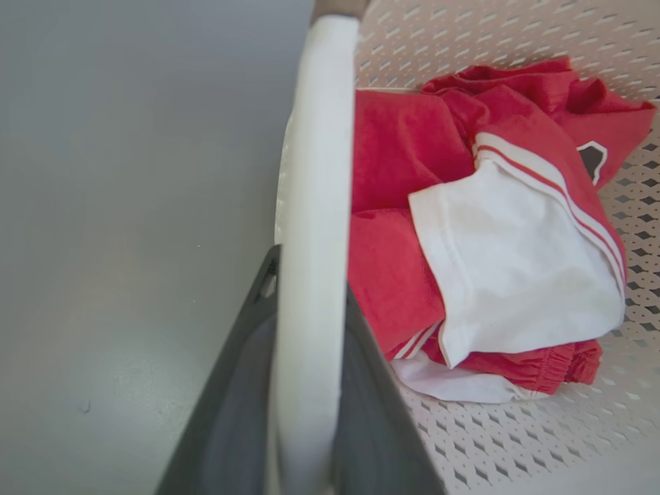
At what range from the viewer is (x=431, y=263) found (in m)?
0.160

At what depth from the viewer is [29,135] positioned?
0.178 m

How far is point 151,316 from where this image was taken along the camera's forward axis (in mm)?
225

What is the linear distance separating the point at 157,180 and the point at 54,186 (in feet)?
0.205

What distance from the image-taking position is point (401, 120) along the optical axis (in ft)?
0.513

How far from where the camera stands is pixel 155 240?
0.220m

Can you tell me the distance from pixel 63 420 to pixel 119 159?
182 mm

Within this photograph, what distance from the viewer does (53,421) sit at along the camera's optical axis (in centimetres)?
20.1

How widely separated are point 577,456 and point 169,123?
30.7 centimetres

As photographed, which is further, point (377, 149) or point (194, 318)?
point (194, 318)

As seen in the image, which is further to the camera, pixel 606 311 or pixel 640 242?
pixel 640 242

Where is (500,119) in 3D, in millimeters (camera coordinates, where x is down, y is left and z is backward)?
(-61, -81, -166)

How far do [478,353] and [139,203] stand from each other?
23.3 centimetres

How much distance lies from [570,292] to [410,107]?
0.409ft

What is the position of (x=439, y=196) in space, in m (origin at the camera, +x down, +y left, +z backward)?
(-0.023, -0.048, -0.155)

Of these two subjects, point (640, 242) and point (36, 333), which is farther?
point (640, 242)

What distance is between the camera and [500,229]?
163mm

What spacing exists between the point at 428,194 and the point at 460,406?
127mm

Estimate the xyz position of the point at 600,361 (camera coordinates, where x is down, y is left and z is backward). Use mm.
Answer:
(74, -176, -235)

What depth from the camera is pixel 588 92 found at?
19.1 cm

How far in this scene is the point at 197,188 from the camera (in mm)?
225
